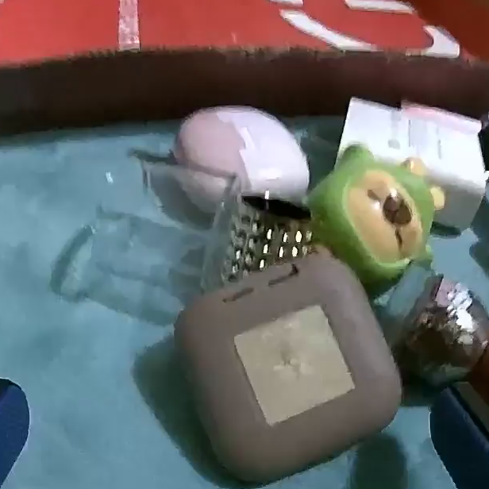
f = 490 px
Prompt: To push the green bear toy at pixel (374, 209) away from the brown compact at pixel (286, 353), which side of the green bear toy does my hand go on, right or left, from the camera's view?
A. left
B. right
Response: A.

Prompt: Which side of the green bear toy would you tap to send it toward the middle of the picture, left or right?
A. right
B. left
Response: A.

